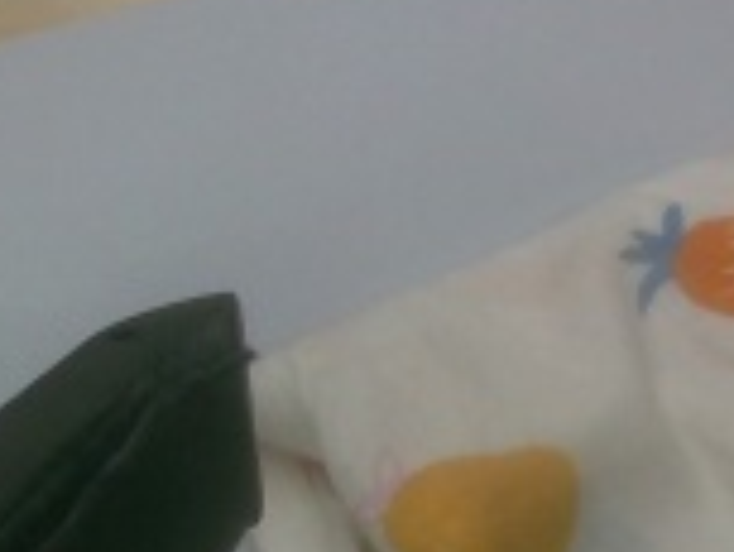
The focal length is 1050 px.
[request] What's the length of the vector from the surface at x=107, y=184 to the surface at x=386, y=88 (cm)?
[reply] 6.3 cm
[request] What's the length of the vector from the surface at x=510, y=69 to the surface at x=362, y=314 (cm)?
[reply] 9.0 cm
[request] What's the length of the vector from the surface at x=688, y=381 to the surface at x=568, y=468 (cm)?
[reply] 3.0 cm
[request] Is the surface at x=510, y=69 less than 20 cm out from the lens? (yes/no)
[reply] no
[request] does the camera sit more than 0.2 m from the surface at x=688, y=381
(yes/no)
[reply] no
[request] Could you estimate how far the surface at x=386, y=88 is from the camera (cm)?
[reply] 24.5 cm
